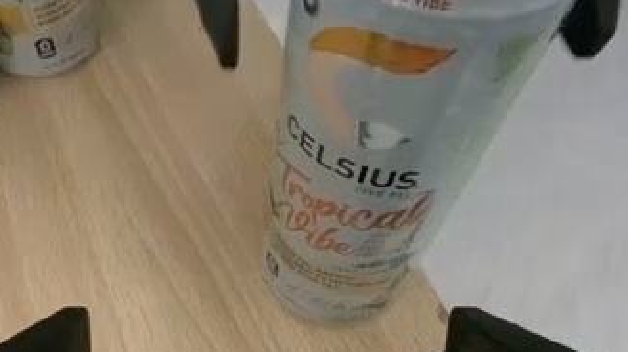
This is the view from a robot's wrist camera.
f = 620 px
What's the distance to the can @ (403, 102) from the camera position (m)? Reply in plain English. Its depth is about 0.129 m.
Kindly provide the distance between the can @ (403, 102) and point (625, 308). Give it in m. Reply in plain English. My estimate is 0.363 m.
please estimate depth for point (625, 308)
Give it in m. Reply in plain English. Around 0.429 m.
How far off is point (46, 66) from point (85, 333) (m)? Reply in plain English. It comes to 0.216 m.
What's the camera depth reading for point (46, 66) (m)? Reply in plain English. Around 0.277 m.
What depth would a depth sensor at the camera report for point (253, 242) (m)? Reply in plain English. The camera is 0.254 m from point (253, 242).
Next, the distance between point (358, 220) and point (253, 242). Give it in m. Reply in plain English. roughly 0.095 m
